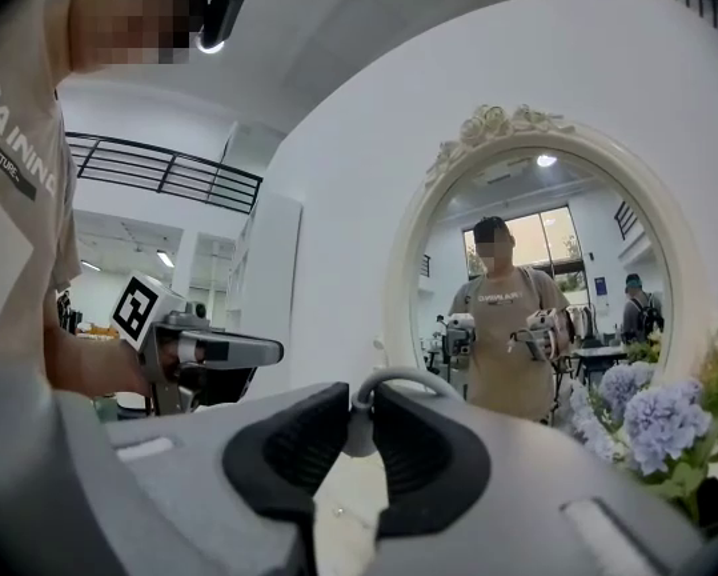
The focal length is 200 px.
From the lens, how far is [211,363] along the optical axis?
17.3 centimetres

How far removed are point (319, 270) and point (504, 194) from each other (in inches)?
27.62

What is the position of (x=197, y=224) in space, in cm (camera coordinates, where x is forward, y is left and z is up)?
(242.1, 234.9, 91.1)

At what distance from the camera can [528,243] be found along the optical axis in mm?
281

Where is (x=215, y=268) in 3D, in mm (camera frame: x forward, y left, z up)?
(3826, 3101, 407)

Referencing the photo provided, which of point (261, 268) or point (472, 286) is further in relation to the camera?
point (261, 268)

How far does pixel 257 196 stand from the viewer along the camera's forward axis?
311.8 cm

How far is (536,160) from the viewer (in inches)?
10.29

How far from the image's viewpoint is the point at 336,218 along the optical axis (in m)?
0.782

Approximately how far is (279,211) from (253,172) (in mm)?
3316

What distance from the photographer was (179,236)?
2331 millimetres

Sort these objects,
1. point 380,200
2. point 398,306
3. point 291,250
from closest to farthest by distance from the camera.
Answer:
point 398,306, point 380,200, point 291,250

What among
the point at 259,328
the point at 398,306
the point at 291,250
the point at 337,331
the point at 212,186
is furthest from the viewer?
the point at 212,186

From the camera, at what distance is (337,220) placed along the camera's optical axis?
76.8 centimetres

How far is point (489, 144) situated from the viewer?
0.981 feet

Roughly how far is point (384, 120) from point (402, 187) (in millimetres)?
378

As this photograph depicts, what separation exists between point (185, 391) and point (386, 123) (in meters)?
0.879

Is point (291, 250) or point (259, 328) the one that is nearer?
point (259, 328)

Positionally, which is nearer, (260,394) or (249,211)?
(260,394)

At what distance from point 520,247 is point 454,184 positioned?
189mm

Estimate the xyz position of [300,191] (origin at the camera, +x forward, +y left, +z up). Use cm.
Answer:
(125.3, 39.6, 64.9)

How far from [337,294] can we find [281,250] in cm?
54.9

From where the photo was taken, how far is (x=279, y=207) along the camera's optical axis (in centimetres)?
106.1
